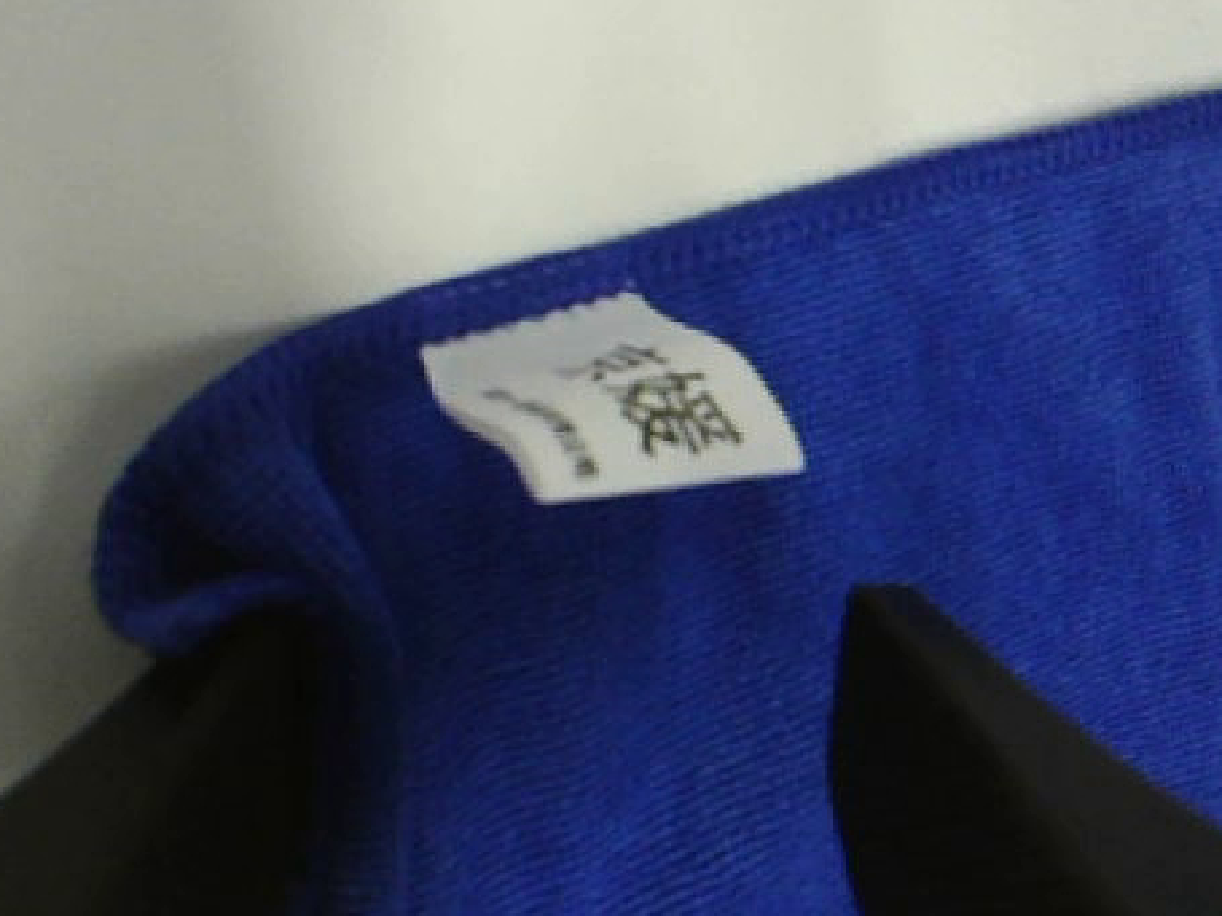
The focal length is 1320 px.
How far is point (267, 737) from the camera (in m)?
0.11
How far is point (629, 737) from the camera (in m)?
0.14
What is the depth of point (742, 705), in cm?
14.7
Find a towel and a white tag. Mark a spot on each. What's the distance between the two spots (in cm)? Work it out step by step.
Towel: at (995, 401), depth ≈ 16.1 cm
White tag: at (611, 417), depth ≈ 11.0 cm
Gap in the image plane ≈ 4.8 cm
Depth gap = 16.1 - 11.0 = 5.1 cm
Total distance = √(gap in the image plane² + depth gap²) = √(4.8² + 5.1²) = 7.0 cm
